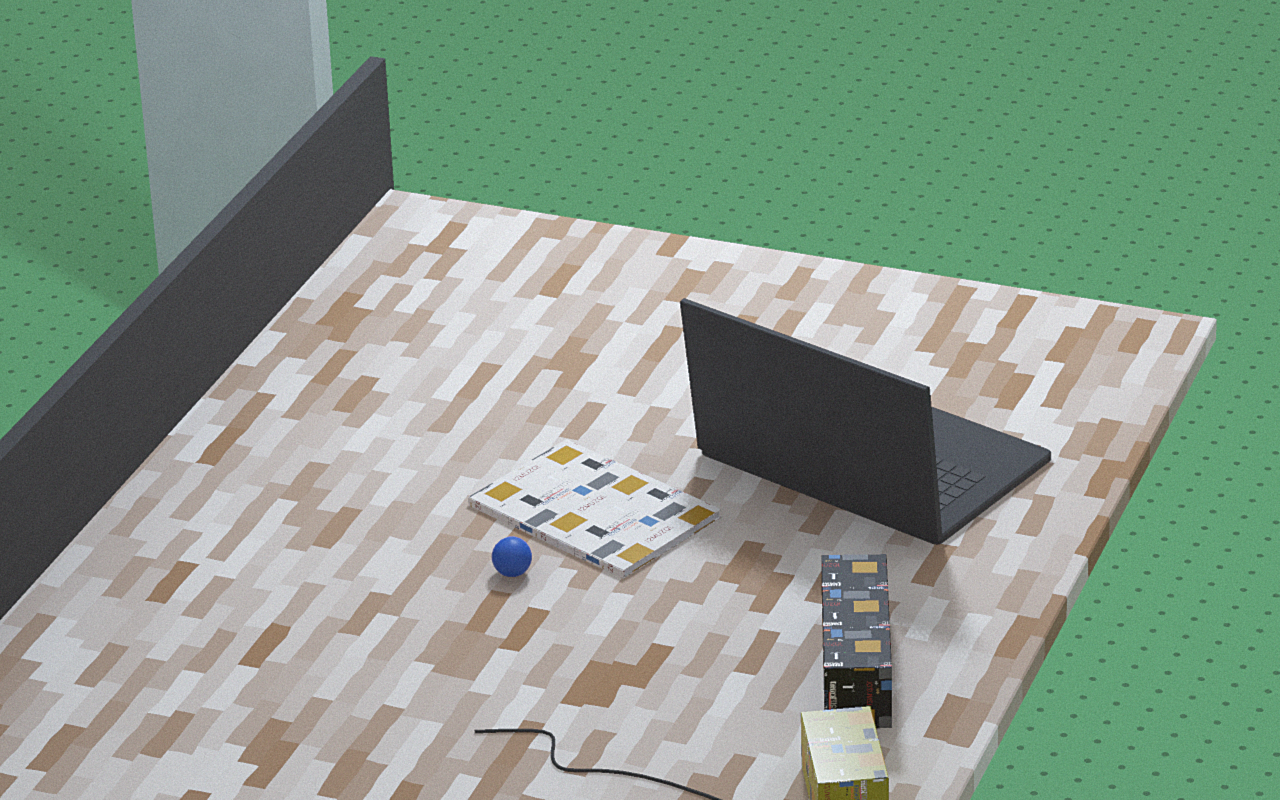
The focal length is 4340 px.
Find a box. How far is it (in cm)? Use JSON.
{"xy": [842, 755], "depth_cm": 417.7}
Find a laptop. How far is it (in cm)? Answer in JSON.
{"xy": [843, 429], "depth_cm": 460.2}
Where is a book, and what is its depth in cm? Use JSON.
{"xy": [594, 508], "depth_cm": 467.4}
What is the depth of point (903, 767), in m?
4.27
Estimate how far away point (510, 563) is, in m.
4.56
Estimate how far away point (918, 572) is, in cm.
456.6
